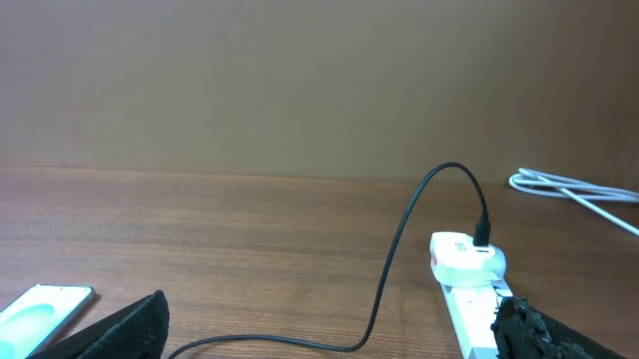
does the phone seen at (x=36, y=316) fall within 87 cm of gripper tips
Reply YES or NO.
YES

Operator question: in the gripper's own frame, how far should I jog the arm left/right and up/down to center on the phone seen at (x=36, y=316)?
28.0 cm left, 17.1 cm down

